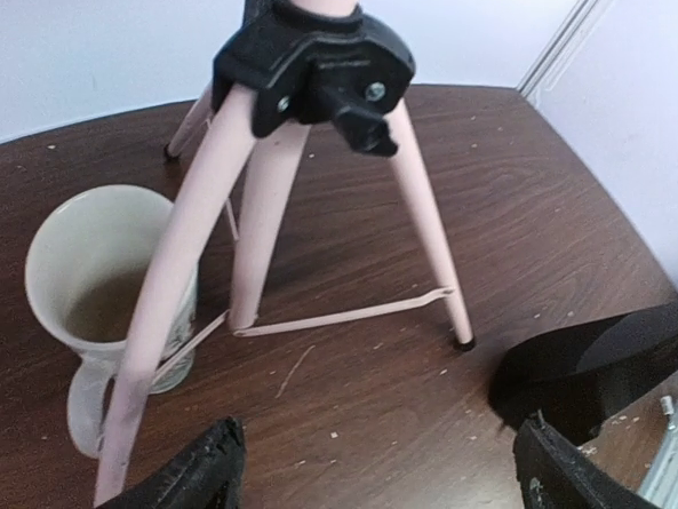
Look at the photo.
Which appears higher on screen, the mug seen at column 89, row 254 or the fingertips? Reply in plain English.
In the picture, the mug seen at column 89, row 254 appears higher than the fingertips.

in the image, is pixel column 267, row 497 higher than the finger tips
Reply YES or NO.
NO.

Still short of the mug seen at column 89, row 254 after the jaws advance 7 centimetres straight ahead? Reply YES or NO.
YES

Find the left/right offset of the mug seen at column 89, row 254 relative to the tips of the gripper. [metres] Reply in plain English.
The arm's lateral step to align the jaws with the mug seen at column 89, row 254 is 0.175 metres to the left.

